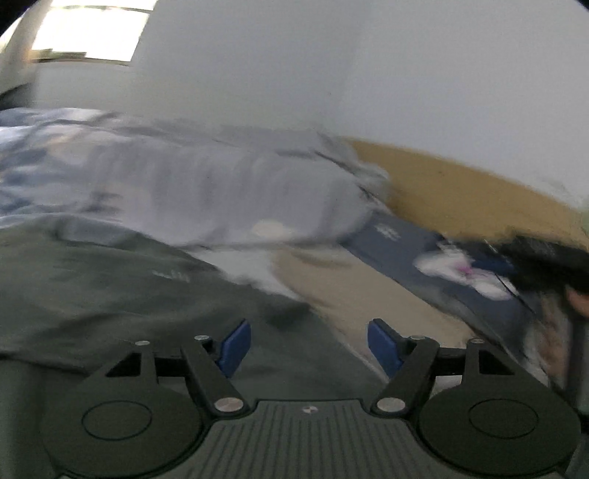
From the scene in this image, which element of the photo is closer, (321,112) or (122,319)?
(122,319)

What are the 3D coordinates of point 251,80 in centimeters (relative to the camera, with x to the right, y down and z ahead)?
(-28.2, -87.1, 113.0)

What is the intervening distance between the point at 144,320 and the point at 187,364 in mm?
213

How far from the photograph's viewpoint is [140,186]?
59.3cm

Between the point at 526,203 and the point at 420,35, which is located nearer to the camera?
the point at 526,203

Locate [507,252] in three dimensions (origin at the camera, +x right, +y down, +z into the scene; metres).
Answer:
(0.167, -0.005, 0.187)

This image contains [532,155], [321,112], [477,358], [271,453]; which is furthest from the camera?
[321,112]

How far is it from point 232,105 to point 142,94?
441mm

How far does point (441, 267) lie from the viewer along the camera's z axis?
0.63 m

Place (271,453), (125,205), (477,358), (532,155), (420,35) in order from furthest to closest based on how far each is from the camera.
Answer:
(420,35)
(532,155)
(125,205)
(477,358)
(271,453)

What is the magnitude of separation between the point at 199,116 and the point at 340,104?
79.9 centimetres

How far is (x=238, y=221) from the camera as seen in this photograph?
28.38 inches

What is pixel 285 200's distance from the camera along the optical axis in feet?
2.70

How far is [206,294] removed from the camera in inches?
13.15

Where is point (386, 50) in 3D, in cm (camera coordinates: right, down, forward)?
(42.2, -111.9, 113.2)

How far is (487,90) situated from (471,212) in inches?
21.05

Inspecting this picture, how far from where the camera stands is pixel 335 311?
418 mm

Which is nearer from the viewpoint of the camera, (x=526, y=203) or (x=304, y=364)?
(x=304, y=364)

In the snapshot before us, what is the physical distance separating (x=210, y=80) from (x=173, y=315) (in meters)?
1.20

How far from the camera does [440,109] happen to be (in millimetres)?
957

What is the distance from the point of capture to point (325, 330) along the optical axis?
381 millimetres

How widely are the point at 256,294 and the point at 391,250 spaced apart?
0.51 meters

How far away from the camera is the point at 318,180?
34.84 inches
